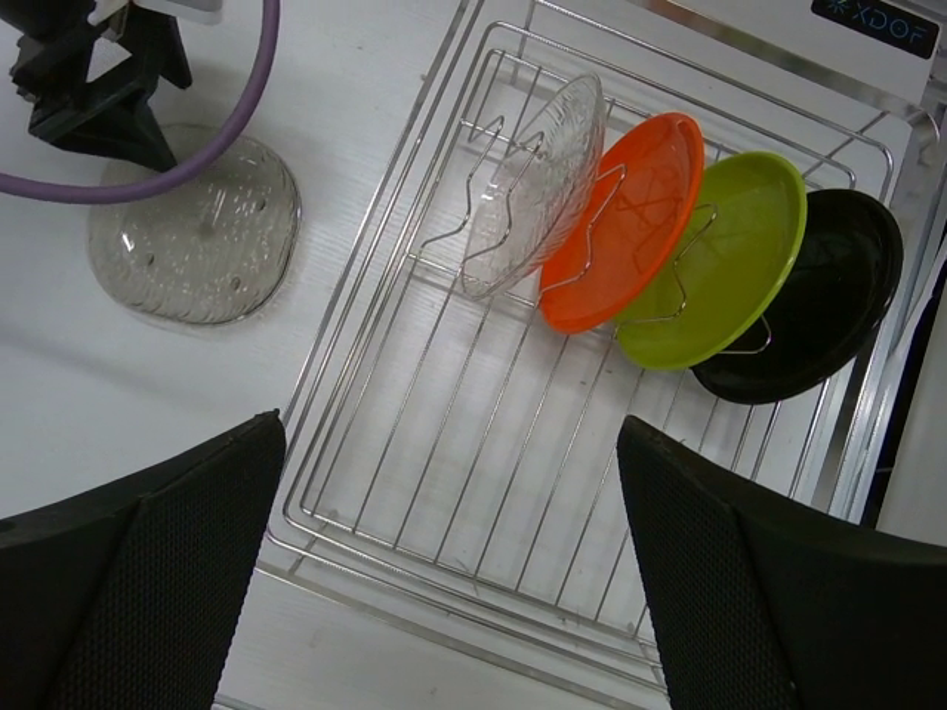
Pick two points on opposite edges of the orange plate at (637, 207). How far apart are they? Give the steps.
Actual size ~ 14.4 cm
Edge pixels: (566, 333), (686, 115)
Apparent size = sqrt((686 - 566)**2 + (333 - 115)**2) = 249 px
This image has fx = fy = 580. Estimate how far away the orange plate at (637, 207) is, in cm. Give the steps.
Distance = focal length * actual size / apparent size = 580 * 14.4 / 249 = 33.5 cm
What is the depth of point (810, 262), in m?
0.355
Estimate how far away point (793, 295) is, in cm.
35.7
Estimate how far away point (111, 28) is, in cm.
30.1
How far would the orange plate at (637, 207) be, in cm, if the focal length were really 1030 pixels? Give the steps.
Distance = focal length * actual size / apparent size = 1030 * 14.4 / 249 = 59.6 cm
